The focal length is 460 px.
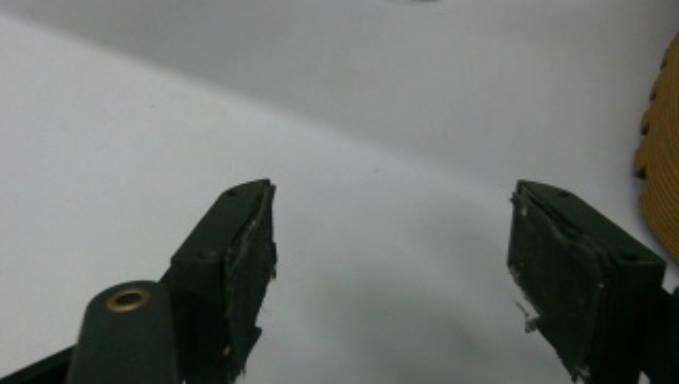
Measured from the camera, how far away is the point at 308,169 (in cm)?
15.2

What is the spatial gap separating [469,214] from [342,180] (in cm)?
4.1

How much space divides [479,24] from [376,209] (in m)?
0.096

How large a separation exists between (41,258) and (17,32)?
0.117m

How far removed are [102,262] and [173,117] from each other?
0.057 meters

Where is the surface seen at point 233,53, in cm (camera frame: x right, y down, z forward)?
(-4.2, -5.5, 18.3)

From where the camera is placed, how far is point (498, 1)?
18.9 centimetres

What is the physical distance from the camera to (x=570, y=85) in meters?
0.163

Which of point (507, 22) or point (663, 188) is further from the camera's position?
point (507, 22)

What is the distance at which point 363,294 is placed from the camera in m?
0.129

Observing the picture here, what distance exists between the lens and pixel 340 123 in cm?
16.1

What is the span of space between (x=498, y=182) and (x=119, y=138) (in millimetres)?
132

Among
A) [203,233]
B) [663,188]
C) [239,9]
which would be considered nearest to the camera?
[203,233]

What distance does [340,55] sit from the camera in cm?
17.9

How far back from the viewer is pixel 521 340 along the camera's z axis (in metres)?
0.119

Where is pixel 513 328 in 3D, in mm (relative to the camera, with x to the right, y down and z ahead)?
(46, 36, 121)

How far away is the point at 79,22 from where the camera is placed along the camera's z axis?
0.201 meters

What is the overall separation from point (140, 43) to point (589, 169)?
0.583 ft

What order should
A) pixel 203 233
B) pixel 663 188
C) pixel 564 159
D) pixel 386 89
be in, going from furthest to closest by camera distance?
pixel 386 89
pixel 564 159
pixel 663 188
pixel 203 233

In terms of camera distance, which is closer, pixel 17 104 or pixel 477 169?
pixel 477 169

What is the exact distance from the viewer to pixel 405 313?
0.125 metres

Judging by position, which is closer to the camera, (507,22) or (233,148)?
(233,148)

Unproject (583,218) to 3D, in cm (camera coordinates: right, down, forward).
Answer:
(4.2, 0.5, 7.8)
